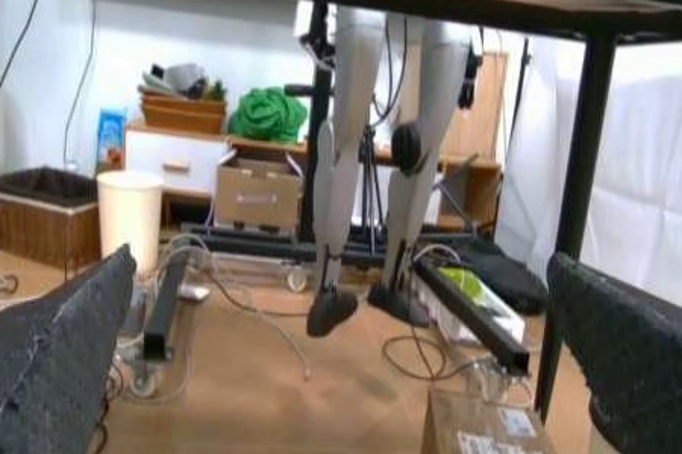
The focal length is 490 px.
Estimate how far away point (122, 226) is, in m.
1.84
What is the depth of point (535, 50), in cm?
219.4
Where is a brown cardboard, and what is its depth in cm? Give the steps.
Position in the image: (256, 191)
Edges: (217, 189), (297, 198)
Size in the image = sqrt((297 - 217)^2 + (198 - 189)^2) = 81 px
Real size ≈ 35.1 cm
Distance from the camera = focal length * real size / size in the image = 490 * 35.1 / 81 = 212.3 cm
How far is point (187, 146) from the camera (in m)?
2.29
